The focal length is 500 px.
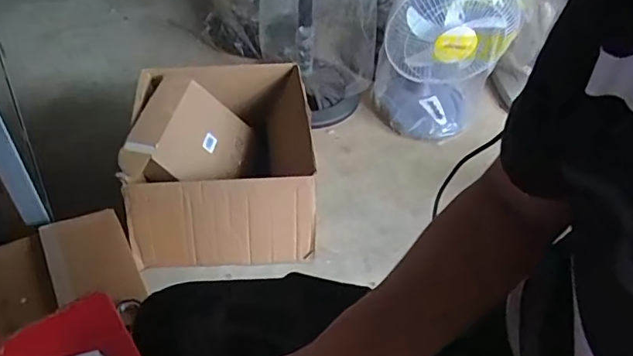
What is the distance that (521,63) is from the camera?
69.13 inches

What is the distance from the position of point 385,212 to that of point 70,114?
1138mm

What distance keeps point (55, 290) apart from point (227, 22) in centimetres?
125.3

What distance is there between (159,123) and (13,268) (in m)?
0.403

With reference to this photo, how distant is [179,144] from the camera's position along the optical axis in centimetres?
111.2

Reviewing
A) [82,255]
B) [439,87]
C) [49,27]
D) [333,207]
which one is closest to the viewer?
[82,255]

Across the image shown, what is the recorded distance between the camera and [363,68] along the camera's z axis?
4.967 ft

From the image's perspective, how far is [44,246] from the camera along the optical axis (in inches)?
36.98

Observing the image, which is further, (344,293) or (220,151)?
(220,151)

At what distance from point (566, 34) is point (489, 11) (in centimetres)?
102.3

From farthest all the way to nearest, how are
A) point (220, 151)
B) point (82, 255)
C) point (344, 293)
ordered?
point (220, 151)
point (82, 255)
point (344, 293)

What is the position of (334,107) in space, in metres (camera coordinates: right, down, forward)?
(0.056, -0.220, 1.563)

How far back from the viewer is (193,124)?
1156 millimetres

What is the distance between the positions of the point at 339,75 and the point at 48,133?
1015 mm

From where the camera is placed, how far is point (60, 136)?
5.665 ft

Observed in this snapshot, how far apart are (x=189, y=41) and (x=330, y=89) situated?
2.171 ft

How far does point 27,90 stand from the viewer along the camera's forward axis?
1.541 metres

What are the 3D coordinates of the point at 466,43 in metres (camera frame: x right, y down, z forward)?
(0.383, -0.344, 1.308)

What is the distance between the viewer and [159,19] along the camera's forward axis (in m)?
1.800

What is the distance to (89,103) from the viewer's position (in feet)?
5.696

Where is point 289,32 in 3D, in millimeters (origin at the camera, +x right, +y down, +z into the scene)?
(-98, -516, 1774)

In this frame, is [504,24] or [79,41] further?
[79,41]
